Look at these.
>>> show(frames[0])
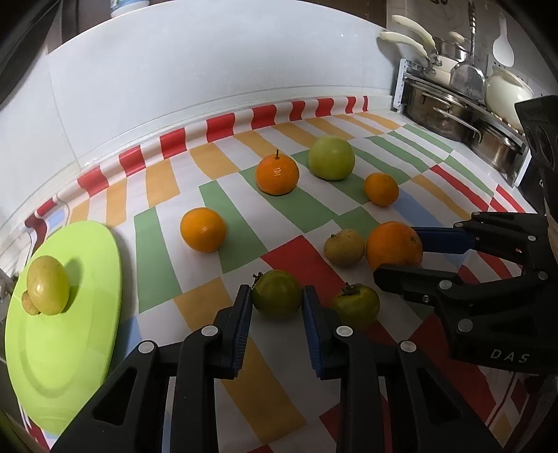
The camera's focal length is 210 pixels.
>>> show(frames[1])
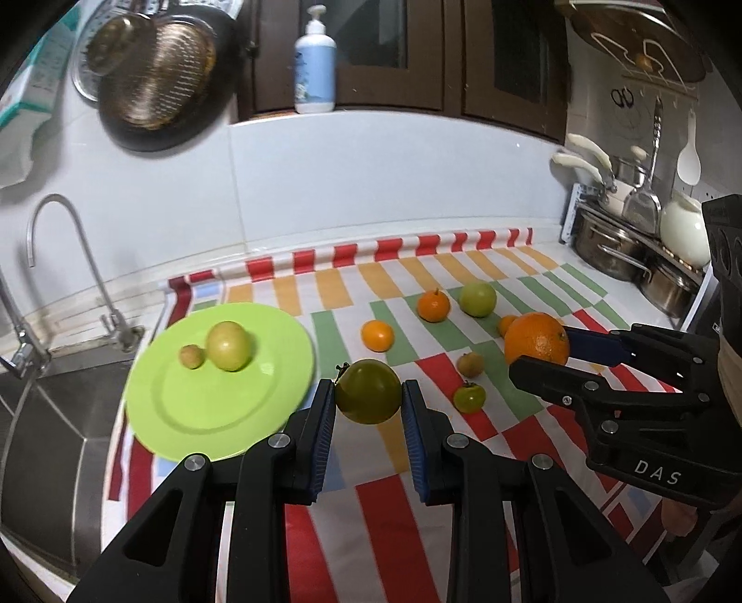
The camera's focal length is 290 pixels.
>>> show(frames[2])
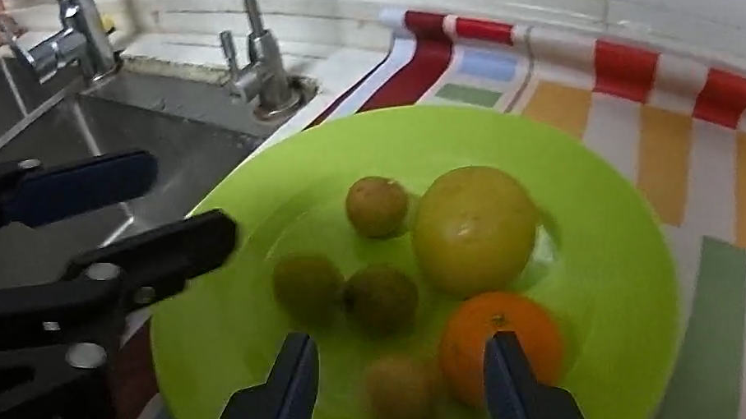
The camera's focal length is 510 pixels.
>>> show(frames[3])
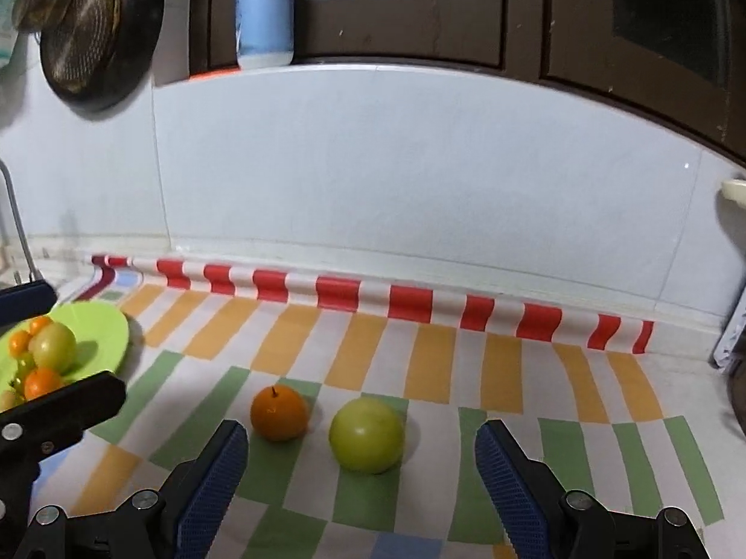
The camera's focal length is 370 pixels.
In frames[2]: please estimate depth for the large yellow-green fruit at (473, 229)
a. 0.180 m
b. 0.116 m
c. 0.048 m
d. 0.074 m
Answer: a
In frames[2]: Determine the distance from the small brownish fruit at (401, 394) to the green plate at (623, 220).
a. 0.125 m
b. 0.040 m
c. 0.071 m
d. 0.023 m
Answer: a
